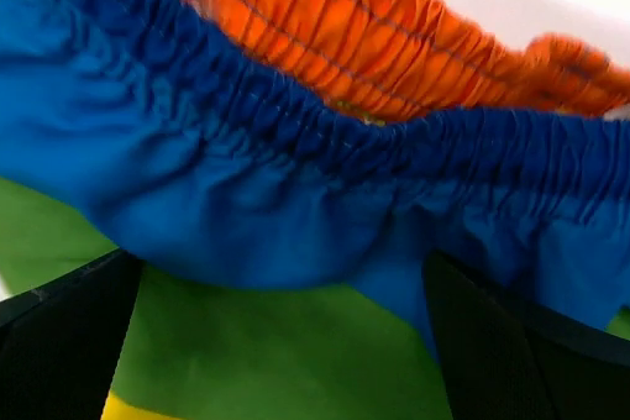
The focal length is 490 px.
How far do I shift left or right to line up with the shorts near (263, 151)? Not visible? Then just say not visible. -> Left by 0.1 inches.
